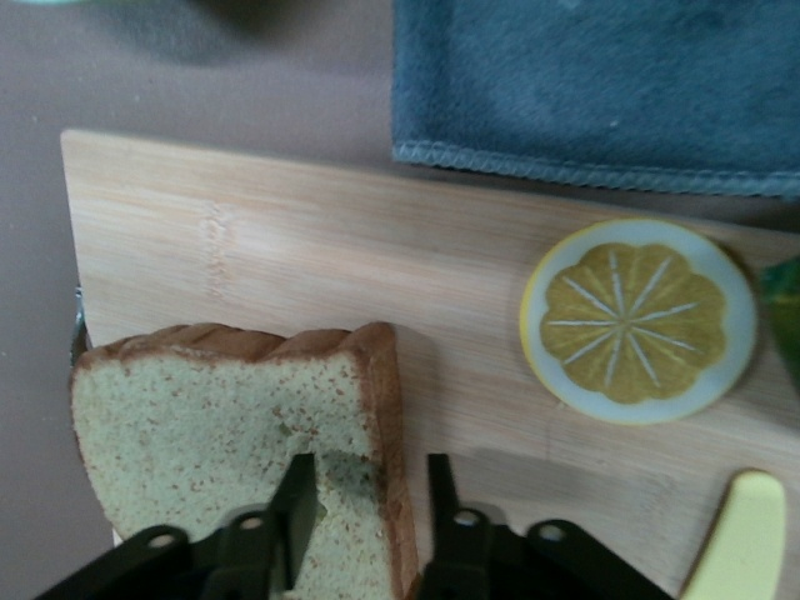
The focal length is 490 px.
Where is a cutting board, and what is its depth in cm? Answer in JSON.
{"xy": [281, 246], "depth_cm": 16.4}
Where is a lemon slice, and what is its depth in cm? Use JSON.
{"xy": [638, 315], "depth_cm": 12.9}
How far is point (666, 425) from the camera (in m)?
0.139
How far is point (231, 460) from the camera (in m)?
0.178
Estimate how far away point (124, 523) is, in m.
0.211
